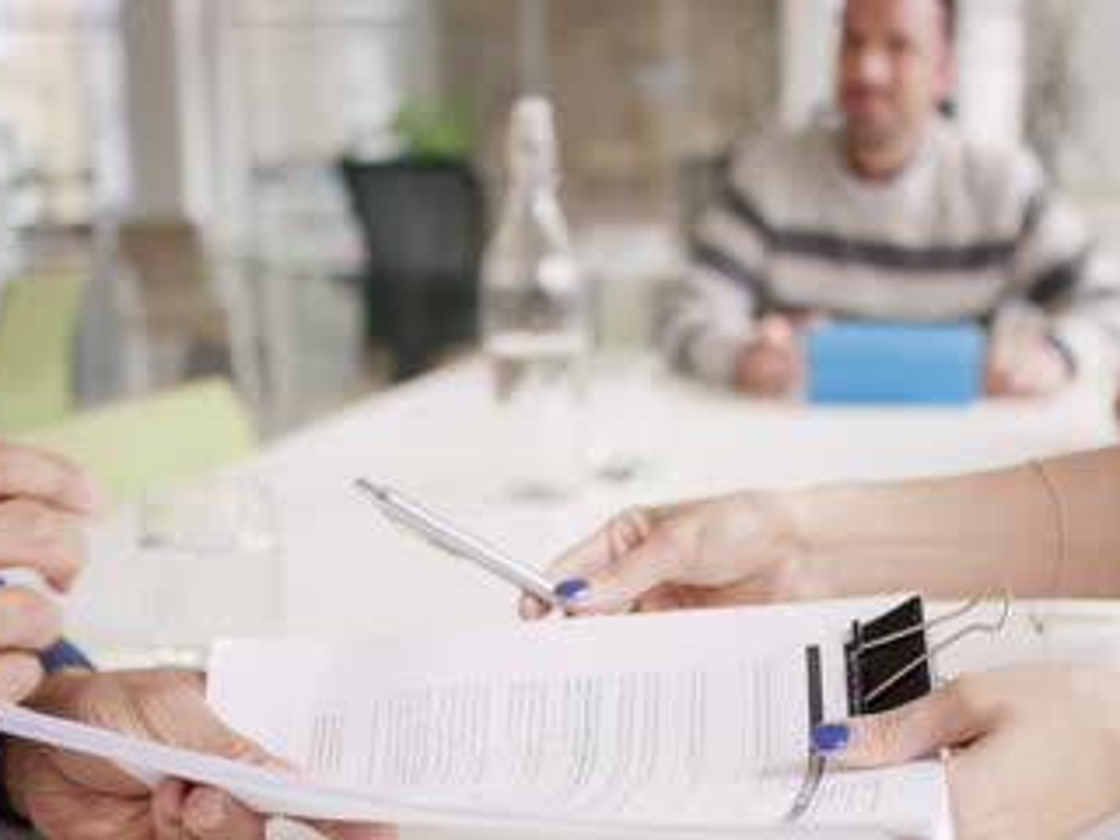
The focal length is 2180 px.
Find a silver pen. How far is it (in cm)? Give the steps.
Pixel: (460, 540)
Edge pixels: (358, 484), (565, 603)
Size in pixels = sqrt((565 - 358)^2 + (603 - 484)^2) = 239 px
Physical size: about 8.6 cm
Distance = focal length * physical size / size in pixels = 2180 * 8.6 / 239 = 78.4 cm
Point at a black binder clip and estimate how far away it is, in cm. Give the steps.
Pixel: (904, 652)
Edge pixels: (848, 687), (1006, 589)
Size in pixels = sqrt((1006 - 848)^2 + (687 - 589)^2) = 186 px
Physical size: about 5.8 cm
Distance = focal length * physical size / size in pixels = 2180 * 5.8 / 186 = 68.0 cm
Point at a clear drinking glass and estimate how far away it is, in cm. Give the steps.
Pixel: (208, 565)
Edge pixels: (197, 666), (218, 477)
Size in pixels = sqrt((218 - 197)^2 + (666 - 477)^2) = 190 px
Physical size: about 8.1 cm
Distance = focal length * physical size / size in pixels = 2180 * 8.1 / 190 = 92.9 cm
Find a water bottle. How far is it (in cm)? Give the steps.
Pixel: (537, 316)
Edge pixels: (526, 99), (547, 495)
Size in pixels = sqrt((547 - 526)^2 + (495 - 99)^2) = 397 px
Physical size: about 23.7 cm
Distance = focal length * physical size / size in pixels = 2180 * 23.7 / 397 = 130.1 cm
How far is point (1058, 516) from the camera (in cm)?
84.6
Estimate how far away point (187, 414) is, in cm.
135.6
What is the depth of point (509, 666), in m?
0.728
